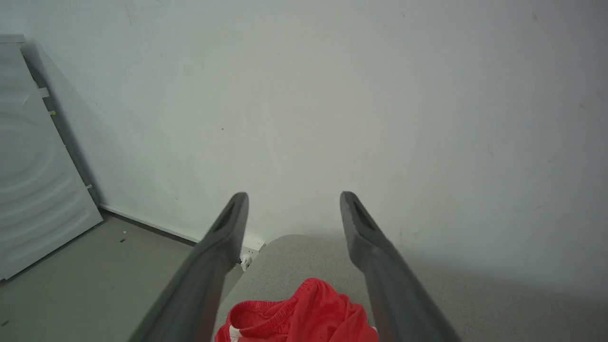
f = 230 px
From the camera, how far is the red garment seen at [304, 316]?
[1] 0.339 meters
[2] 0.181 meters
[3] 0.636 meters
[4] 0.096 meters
[1] 0.339 meters
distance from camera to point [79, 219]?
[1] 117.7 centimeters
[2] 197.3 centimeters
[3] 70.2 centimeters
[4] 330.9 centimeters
[1] 117.7 centimeters
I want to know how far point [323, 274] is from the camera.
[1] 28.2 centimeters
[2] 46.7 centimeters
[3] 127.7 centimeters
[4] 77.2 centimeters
[2] 46.7 centimeters
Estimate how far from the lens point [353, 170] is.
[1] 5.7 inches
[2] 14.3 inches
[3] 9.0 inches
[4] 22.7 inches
[4] 22.7 inches
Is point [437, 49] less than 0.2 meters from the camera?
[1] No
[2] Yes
[1] No
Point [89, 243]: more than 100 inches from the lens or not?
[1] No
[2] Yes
[1] No
